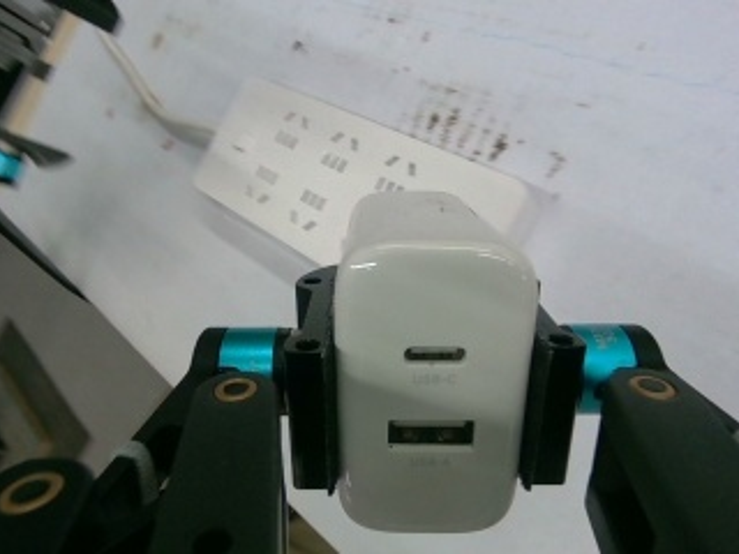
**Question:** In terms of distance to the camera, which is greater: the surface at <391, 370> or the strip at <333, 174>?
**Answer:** the strip at <333, 174>

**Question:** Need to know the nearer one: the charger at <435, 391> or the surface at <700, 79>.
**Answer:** the charger at <435, 391>

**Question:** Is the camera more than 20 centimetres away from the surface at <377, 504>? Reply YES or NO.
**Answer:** NO

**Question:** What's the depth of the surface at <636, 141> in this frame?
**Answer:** 25.0 centimetres

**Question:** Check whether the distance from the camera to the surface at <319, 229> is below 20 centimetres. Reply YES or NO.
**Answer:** NO

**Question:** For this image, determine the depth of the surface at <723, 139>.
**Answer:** 23.3 centimetres

